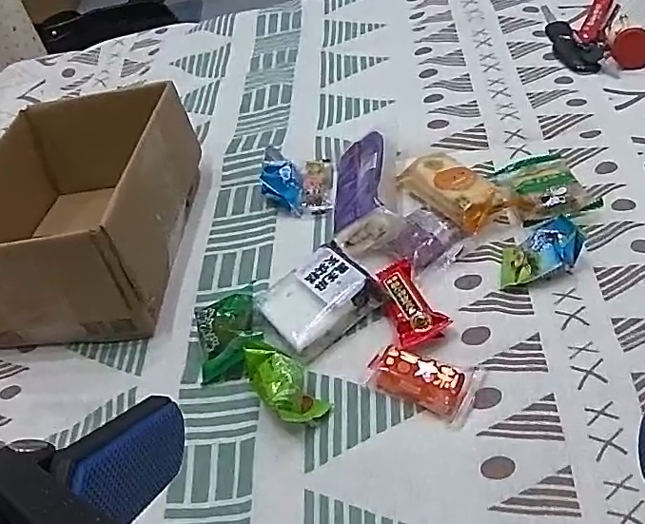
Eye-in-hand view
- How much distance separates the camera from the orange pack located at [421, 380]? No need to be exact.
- 41cm
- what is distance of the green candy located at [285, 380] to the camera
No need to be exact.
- 41cm
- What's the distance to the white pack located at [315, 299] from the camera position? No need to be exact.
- 46cm
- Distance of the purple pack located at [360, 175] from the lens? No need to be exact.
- 53cm
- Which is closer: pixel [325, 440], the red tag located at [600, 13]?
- Pixel [325, 440]
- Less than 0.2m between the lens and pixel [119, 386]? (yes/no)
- No
